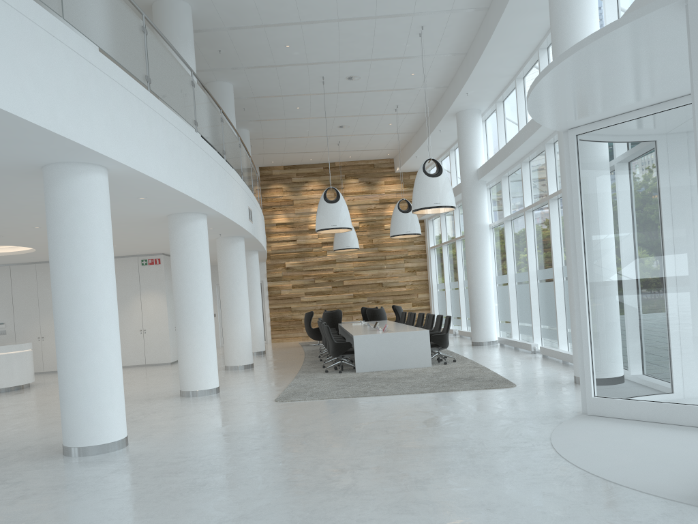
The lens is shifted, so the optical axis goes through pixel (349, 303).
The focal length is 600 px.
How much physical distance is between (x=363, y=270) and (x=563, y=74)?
60.1 ft

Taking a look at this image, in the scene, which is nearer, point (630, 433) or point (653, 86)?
point (653, 86)

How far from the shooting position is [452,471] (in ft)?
16.1

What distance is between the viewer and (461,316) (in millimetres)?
19768

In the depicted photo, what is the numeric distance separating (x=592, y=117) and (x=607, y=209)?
3.11ft

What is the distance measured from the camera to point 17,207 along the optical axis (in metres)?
8.62

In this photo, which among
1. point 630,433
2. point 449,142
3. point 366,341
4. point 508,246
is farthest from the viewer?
point 449,142

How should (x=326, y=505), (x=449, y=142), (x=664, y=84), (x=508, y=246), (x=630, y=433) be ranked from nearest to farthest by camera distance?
(x=326, y=505)
(x=664, y=84)
(x=630, y=433)
(x=508, y=246)
(x=449, y=142)

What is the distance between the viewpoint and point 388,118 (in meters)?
17.9

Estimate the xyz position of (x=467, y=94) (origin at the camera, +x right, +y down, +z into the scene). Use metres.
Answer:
(2.86, -5.02, 14.51)

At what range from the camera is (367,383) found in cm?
1020

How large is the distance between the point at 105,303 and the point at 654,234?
5.72 metres

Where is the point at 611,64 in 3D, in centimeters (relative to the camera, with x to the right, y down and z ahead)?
(204, -186, 470)

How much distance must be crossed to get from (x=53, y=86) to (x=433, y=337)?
8405mm

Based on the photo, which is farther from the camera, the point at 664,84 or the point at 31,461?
the point at 31,461

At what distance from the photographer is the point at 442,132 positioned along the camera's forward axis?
17.7m

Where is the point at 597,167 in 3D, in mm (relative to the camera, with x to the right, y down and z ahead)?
(2627, -1441, 6392)

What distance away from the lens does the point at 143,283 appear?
16.8m

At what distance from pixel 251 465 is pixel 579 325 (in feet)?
12.6

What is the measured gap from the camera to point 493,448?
5520 millimetres

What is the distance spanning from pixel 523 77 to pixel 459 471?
1101 cm

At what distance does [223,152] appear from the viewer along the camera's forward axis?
1130 cm
